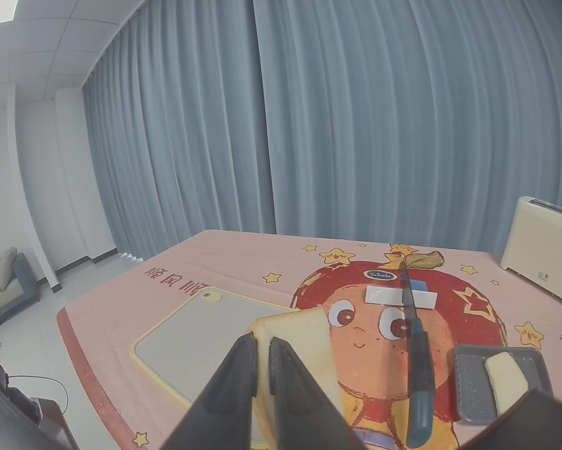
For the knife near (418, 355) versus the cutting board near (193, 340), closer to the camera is the knife.
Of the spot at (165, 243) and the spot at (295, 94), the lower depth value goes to the spot at (295, 94).
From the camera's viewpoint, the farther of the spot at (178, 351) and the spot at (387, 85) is the spot at (387, 85).
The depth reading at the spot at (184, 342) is 236 millimetres.
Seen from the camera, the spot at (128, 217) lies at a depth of 2053 millimetres.
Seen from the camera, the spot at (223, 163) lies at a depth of 1223 millimetres.
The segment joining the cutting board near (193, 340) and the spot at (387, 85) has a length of 1106 millimetres.
